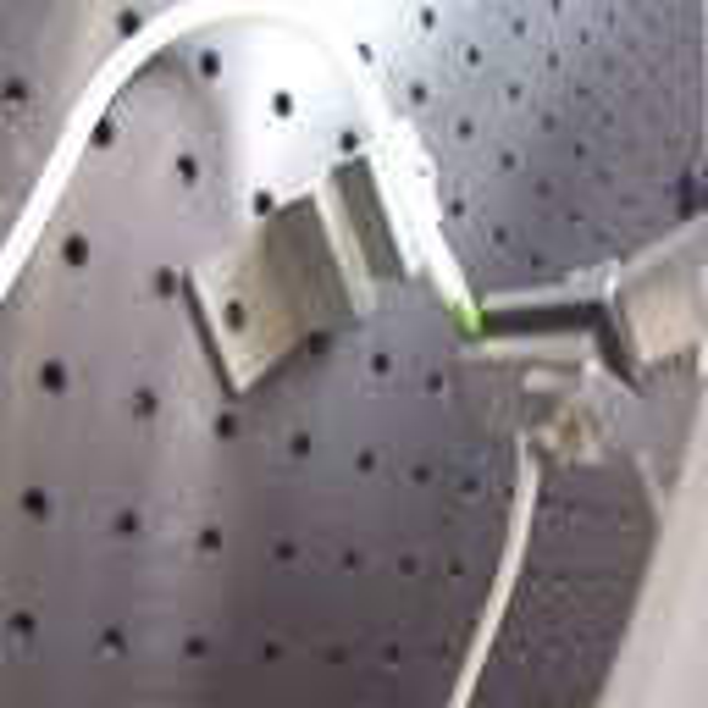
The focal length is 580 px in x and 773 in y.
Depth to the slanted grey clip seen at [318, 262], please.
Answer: about 5.9 inches
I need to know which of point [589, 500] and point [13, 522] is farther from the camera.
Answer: point [589, 500]
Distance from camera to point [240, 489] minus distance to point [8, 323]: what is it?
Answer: about 1.5 inches
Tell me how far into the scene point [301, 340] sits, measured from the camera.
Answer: about 6.7 inches
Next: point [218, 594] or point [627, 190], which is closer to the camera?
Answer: point [218, 594]
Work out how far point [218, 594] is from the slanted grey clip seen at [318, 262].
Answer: about 3.0 inches
